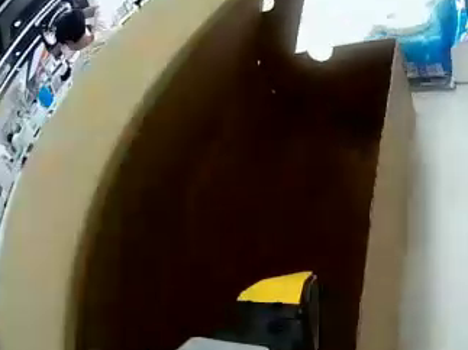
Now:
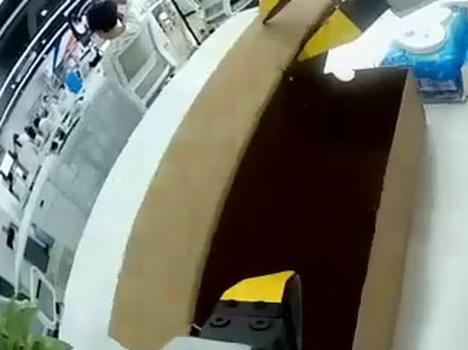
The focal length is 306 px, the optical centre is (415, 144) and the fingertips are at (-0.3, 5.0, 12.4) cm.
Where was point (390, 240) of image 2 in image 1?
[388, 241]
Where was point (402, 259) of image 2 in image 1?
[396, 270]
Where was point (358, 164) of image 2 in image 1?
[342, 156]
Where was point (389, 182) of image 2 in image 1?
[382, 173]
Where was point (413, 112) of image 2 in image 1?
[403, 92]
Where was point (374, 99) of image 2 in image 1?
[358, 76]
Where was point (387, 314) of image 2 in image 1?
[384, 340]
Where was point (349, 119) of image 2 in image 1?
[328, 109]
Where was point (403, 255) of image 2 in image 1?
[399, 264]
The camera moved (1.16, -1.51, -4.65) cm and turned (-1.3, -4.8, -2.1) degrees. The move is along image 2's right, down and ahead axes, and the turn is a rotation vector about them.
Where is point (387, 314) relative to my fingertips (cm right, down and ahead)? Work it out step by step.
Same point in image 1: (384, 340)
Lens distortion: too large to triangulate
Estimated depth ≈ 22.5 cm
Right of the camera ≈ -2.3 cm
Down from the camera ≈ 14.1 cm
Offset = (right, down, depth) - fingertips = (-2.3, 14.1, 22.5) - (-0.3, 5.0, 12.4) = (-2.0, 9.1, 10.1) cm
Between the fingers? no
